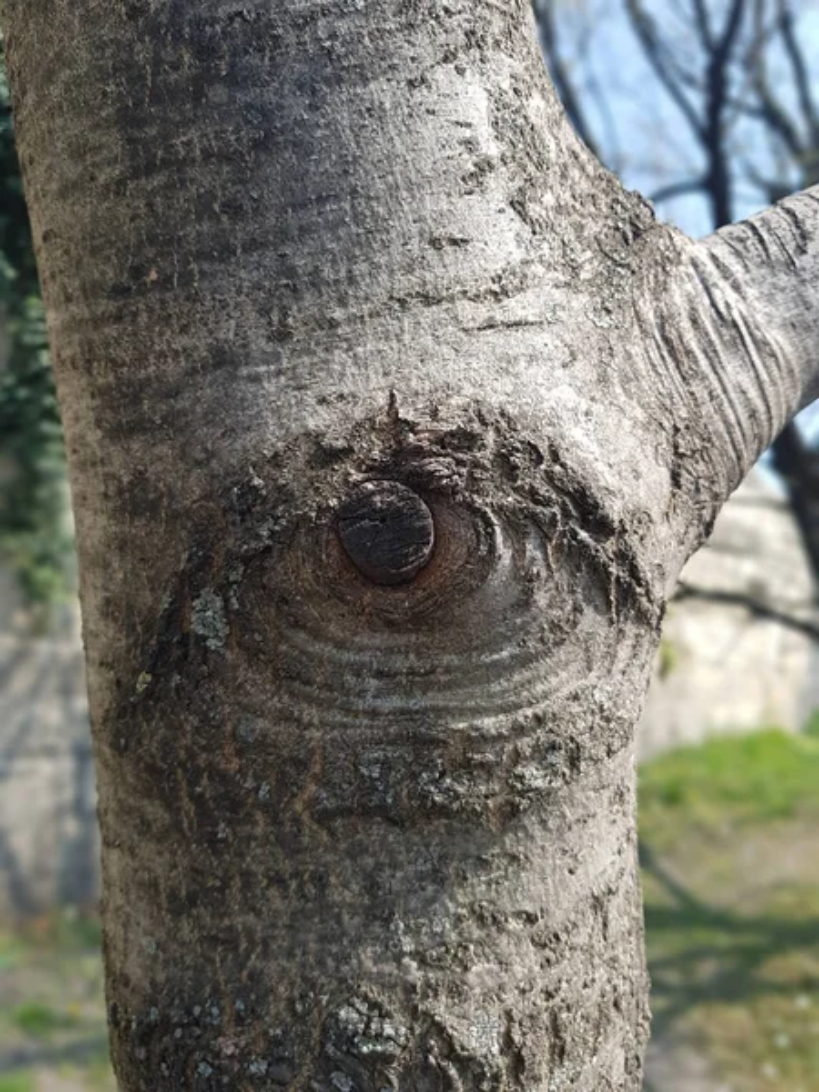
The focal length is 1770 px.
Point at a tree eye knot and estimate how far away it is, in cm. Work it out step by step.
Location: (386, 532)
Edge pixels: (364, 483), (410, 581)
Size in the image = sqrt((410 - 364)^2 + (581 - 483)^2) = 108 px
Actual size: about 3.8 cm
Distance from the camera = focal length * actual size / size in the image = 1770 * 3.8 / 108 = 62.3 cm
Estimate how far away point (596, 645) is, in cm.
63.7
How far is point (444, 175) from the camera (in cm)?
63.6
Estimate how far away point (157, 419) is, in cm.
63.2
